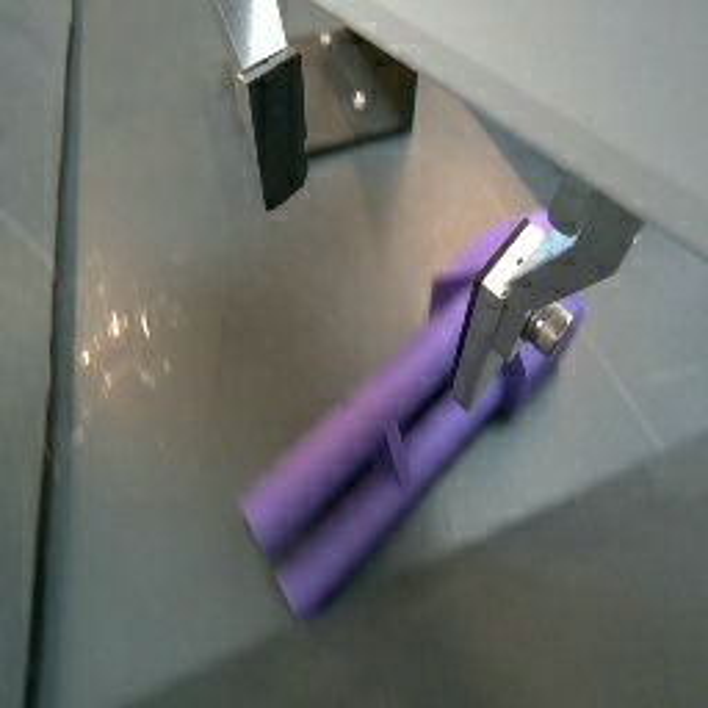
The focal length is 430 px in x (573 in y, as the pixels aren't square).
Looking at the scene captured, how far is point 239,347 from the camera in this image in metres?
0.21

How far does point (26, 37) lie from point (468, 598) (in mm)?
392

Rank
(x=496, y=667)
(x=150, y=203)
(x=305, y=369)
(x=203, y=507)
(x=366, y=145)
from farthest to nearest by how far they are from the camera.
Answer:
(x=366, y=145)
(x=150, y=203)
(x=305, y=369)
(x=203, y=507)
(x=496, y=667)

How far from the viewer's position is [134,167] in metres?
0.28

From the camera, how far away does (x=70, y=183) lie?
0.894 ft

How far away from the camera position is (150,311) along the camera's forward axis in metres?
0.22

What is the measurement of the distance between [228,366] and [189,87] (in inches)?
8.22

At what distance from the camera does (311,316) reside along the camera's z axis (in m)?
0.22

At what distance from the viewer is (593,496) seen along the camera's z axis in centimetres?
16.3

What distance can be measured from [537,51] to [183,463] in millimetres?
168

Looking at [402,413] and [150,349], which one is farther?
[150,349]

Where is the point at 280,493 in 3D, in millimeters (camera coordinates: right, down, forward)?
(-21, 33, 137)

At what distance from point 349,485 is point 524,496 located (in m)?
0.07

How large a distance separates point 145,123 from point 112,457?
20.2cm

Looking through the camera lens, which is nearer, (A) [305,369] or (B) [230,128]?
(A) [305,369]

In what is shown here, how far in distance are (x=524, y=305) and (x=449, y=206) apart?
17.0 centimetres

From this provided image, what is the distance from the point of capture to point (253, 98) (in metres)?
0.14

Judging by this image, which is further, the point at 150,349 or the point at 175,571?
the point at 150,349

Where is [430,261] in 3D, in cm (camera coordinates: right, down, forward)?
(4.7, -3.9, 23.9)

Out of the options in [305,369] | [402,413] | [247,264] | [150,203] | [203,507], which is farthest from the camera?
[150,203]

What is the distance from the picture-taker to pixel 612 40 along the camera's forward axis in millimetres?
58

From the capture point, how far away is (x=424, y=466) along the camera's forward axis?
163mm

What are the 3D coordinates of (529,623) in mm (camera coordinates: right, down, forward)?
(50, 55, 115)
